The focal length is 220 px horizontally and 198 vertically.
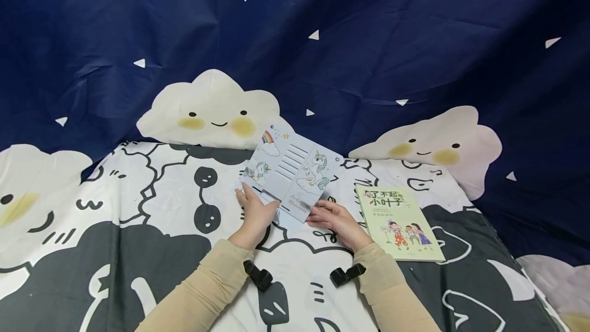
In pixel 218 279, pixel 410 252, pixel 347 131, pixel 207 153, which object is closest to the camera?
pixel 218 279

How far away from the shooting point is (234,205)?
0.535 meters

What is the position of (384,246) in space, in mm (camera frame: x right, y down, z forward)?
(204, 192, 473)

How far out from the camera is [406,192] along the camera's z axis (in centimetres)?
60.2

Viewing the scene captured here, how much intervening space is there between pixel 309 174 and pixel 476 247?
0.422 m

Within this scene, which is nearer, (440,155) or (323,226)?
(323,226)

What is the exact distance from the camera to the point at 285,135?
1.764 feet

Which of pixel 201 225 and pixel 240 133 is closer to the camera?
pixel 201 225

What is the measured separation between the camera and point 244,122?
0.663m

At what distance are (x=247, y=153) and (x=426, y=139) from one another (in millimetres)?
556

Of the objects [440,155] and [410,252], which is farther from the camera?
[440,155]

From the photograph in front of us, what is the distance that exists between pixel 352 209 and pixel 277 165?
225 millimetres

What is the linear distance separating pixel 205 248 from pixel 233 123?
39.3 cm

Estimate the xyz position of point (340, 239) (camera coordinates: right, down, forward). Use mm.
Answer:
(111, 181, 483)

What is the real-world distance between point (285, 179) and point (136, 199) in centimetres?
35.9

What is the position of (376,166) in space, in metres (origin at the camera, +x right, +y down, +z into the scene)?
(0.275, 0.004, 0.700)

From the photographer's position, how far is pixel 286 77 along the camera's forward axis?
1.805 ft

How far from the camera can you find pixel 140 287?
385 mm

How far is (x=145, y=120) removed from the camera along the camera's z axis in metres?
0.623

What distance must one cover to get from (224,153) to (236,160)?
0.055 meters

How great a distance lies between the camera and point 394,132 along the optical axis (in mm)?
741

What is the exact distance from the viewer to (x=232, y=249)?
0.361 meters

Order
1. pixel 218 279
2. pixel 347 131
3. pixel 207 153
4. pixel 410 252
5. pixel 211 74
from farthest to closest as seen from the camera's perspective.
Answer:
pixel 207 153 > pixel 347 131 > pixel 211 74 > pixel 410 252 > pixel 218 279
